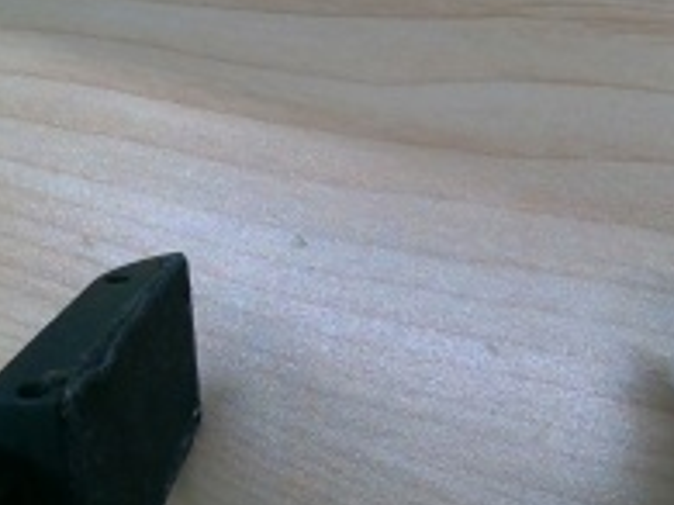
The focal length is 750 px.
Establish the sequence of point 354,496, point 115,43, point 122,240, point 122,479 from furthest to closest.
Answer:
point 115,43 → point 122,240 → point 354,496 → point 122,479

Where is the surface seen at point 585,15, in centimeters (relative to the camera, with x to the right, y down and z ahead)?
(4.7, -4.5, 14.1)

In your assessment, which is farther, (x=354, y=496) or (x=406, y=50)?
(x=406, y=50)

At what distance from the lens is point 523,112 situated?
0.130 metres

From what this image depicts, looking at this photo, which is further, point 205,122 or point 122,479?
point 205,122

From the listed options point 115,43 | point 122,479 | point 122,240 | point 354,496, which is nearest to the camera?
point 122,479

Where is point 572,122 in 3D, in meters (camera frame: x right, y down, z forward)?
(0.041, -0.022, 0.128)

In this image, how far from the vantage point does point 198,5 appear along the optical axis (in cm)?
14.6

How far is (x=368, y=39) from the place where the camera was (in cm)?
14.0

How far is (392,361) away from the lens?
0.353ft

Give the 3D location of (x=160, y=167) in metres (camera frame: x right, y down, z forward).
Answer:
(-0.029, -0.014, 0.127)

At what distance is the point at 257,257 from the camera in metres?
0.117

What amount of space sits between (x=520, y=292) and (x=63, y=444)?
0.071m

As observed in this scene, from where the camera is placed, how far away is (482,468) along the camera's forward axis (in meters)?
0.099

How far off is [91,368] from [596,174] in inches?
3.47

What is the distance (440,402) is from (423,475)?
1.1 cm

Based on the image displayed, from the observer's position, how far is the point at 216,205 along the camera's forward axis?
0.123 metres

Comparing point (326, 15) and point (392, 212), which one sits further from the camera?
point (326, 15)

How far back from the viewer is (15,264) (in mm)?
119

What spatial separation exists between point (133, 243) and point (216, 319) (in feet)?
0.063

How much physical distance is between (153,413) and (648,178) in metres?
0.087

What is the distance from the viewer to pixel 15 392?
64 millimetres

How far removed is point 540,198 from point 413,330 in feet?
0.103
